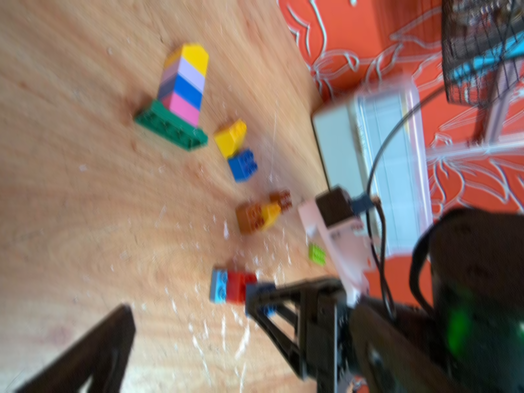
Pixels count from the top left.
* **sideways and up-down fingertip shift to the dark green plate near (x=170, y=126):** left 66 mm / up 44 mm
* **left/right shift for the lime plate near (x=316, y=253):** right 168 mm
